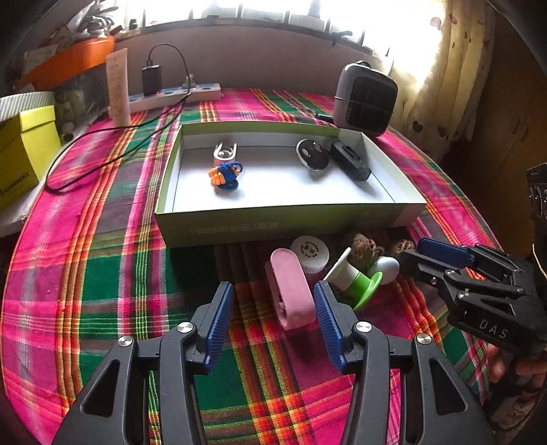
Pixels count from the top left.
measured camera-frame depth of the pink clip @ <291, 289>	11 centimeters
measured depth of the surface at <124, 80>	20 centimeters
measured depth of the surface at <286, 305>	11 centimeters
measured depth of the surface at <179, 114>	30 centimeters
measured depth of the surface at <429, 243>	16 centimeters
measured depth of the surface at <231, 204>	18 centimeters
